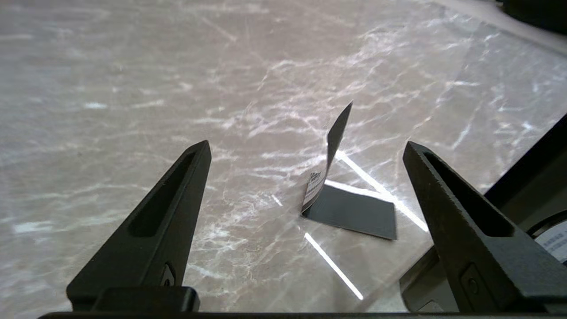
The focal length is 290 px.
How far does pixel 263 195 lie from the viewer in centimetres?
19.0

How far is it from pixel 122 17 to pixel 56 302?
38.2 centimetres

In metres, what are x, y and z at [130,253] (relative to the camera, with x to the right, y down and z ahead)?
(-0.035, 0.020, 0.066)

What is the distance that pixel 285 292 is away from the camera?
145 millimetres

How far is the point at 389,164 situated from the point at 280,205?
104 millimetres

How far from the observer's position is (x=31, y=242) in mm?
143

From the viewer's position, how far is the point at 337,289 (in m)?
0.151

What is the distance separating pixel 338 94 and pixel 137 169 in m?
0.213

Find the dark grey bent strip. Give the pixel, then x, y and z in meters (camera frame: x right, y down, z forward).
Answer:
(349,194), at (0.047, 0.022, 0.203)

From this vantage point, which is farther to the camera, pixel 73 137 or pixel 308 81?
pixel 308 81

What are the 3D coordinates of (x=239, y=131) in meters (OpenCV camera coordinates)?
(-0.036, -0.026, 0.237)

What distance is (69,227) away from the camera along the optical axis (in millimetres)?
151

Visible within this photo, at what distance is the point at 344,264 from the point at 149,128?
0.172 m

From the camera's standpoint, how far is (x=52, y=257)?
0.455 ft

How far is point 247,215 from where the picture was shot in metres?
0.176

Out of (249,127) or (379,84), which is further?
(379,84)

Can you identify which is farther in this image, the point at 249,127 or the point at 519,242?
the point at 249,127

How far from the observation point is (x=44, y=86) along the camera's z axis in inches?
9.56
